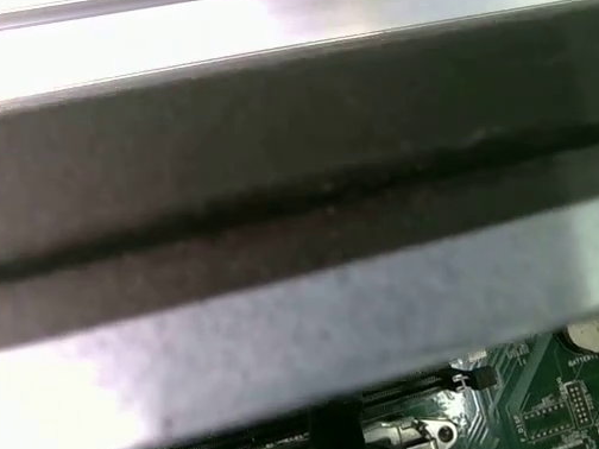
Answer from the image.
Point (x=560, y=151): more than 4 centimetres from the lens or not?
=> no
From this vantage point, how far off is point (x=264, y=264)? In cm, please. Digits only.
=> 2.5
Please tell me the depth of point (x=24, y=368) as seen from the camera. In cm, please. Digits only.
=> 2.4
am i right that point (x=371, y=191) is further from camera than point (x=553, y=356)
=> no
Is the separation between point (x=528, y=391) and the camera under 40 centimetres?
=> yes
I want to know how far point (x=428, y=446) is from the camera. In cm, please. Digits only.
=> 16.8
